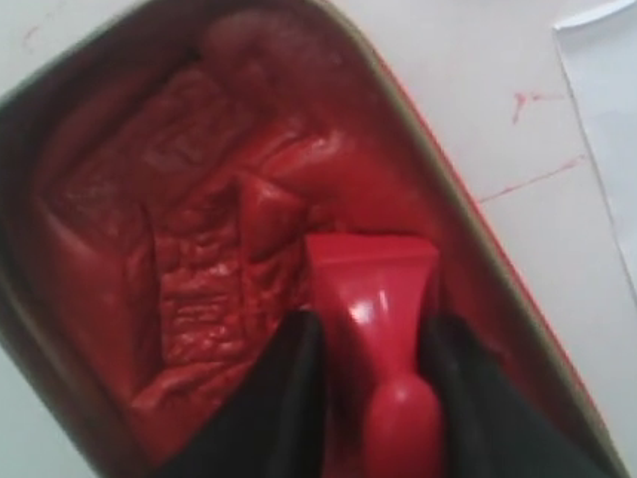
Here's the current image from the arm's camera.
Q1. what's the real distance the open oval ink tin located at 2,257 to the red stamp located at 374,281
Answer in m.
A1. 0.091

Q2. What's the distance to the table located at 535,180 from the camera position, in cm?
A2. 17.9

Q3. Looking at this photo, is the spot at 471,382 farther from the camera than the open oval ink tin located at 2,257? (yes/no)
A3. No.

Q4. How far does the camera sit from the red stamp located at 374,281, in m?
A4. 0.113

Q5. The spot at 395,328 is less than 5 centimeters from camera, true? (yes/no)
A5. No.

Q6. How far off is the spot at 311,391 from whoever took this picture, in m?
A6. 0.106

